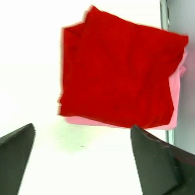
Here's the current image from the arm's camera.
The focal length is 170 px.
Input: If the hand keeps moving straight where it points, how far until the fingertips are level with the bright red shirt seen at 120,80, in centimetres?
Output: Roughly 18.9 cm.
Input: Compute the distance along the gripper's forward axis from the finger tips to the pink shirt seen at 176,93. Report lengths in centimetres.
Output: Roughly 17.3 cm.
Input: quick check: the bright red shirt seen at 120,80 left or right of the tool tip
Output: Right.
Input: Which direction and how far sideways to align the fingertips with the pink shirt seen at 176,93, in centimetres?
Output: Right: 18.7 cm.
